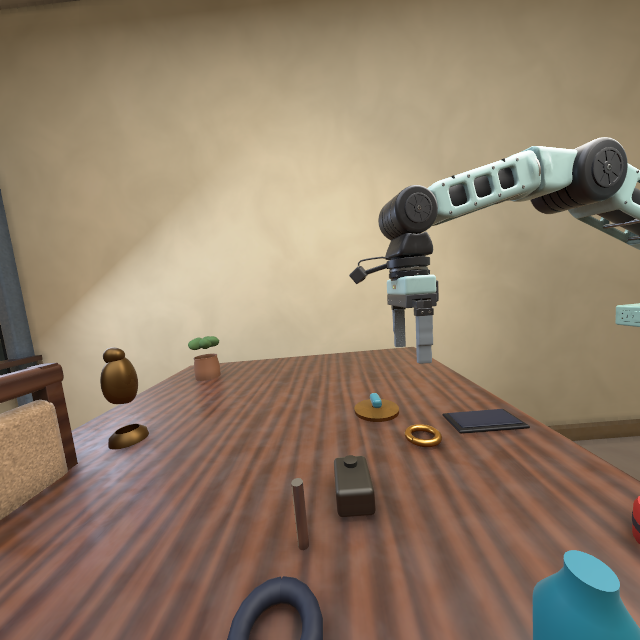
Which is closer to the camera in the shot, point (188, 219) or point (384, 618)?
point (384, 618)

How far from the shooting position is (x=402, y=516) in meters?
0.393

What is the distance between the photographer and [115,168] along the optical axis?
163.1cm

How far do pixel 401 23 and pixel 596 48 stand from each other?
1162 millimetres

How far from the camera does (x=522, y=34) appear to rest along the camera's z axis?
1.524m

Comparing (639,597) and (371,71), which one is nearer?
(639,597)

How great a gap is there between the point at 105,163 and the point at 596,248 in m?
3.159

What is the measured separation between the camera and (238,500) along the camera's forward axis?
0.453m

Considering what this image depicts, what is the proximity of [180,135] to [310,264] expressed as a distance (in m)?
1.128

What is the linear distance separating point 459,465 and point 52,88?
9.115ft

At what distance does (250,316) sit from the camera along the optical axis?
5.642ft

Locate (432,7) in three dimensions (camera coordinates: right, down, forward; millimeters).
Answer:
(660, -1832, 1515)

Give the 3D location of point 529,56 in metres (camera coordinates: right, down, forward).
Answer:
(1.245, -1.566, 1.536)

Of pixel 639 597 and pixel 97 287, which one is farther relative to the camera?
pixel 97 287

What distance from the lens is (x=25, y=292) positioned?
1721mm

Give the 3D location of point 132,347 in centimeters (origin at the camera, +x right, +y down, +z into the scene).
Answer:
(-127.1, 18.6, 175.1)

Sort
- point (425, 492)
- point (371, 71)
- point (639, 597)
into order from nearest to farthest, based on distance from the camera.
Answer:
point (639, 597) → point (425, 492) → point (371, 71)

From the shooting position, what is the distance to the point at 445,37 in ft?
5.023

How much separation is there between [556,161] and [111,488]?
1.005 meters

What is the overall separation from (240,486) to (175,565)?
14.6 centimetres

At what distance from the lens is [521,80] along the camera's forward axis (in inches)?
61.04

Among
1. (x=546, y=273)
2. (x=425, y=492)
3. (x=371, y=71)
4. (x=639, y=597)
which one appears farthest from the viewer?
(x=546, y=273)

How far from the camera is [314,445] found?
59.7 cm
